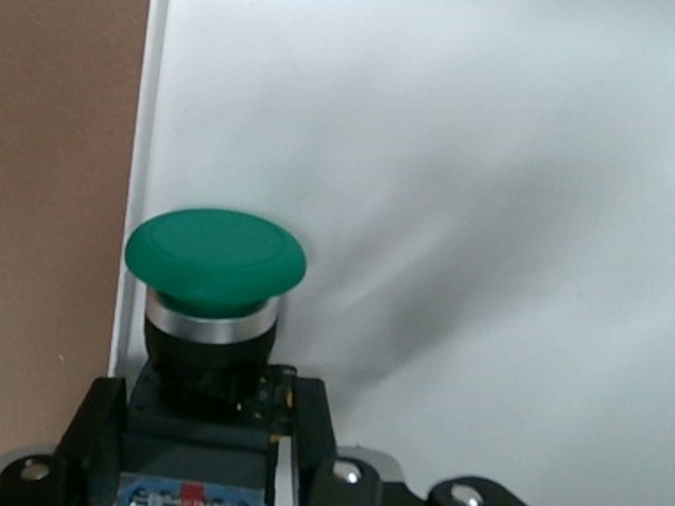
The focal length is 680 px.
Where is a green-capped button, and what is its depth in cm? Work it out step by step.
Pixel: (219, 261)
Edge pixels: (127, 263), (305, 263)
Span in pixels = 305 − 127 = 178 px
True span ≈ 3.8 cm
Distance = focal length × true span / span in pixels = 680 × 3.8 / 178 = 14.5 cm
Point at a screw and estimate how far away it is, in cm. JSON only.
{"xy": [469, 496], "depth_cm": 10.7}
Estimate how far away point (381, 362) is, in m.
0.177
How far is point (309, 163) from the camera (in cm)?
16.5
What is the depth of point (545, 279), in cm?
16.4
